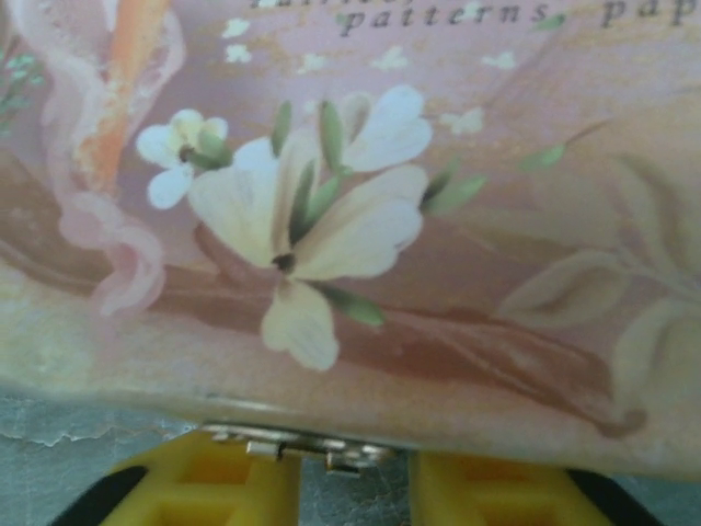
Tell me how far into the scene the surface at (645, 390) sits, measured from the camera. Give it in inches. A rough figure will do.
Approximately 2 inches.
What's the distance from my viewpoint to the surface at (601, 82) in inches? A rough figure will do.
Approximately 2 inches.
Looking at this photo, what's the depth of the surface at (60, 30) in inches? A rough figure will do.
Approximately 3 inches.
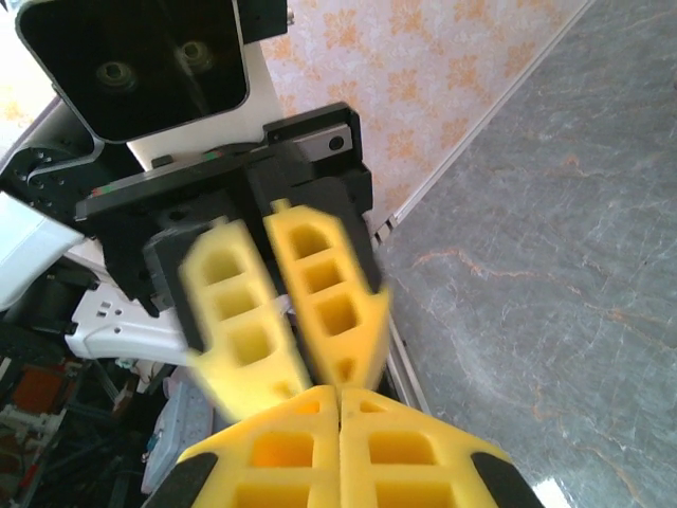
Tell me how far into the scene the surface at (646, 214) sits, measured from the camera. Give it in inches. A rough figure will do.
Approximately 13 inches.
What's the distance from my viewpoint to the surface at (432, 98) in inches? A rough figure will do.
Approximately 25 inches.
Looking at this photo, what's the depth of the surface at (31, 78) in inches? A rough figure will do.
Approximately 21 inches.
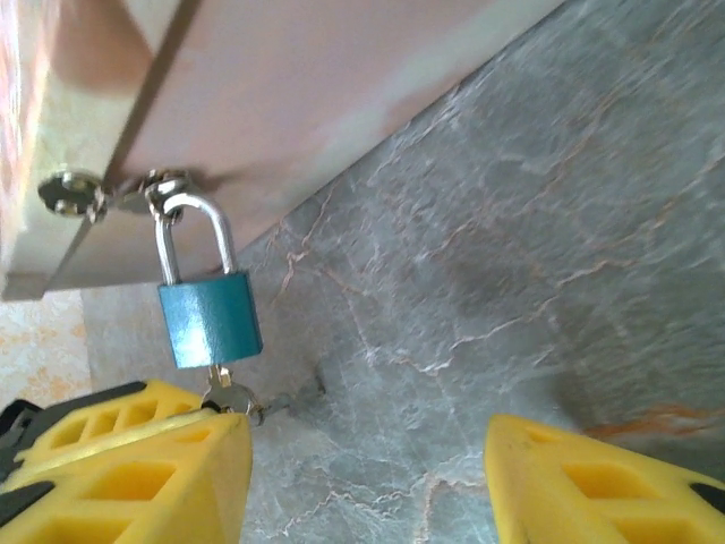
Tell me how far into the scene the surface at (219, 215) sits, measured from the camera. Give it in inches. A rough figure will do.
Approximately 5 inches.
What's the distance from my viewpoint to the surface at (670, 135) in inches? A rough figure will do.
Approximately 3 inches.
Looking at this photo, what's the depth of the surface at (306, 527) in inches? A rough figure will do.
Approximately 7 inches.
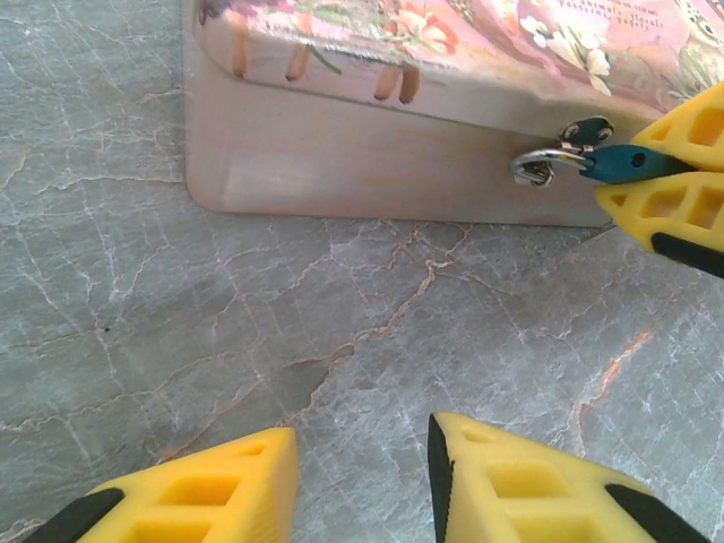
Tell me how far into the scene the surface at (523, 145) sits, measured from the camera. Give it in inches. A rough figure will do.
Approximately 6 inches.
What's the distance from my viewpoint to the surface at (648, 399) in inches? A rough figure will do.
Approximately 9 inches.
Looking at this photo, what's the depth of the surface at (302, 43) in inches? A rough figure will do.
Approximately 4 inches.
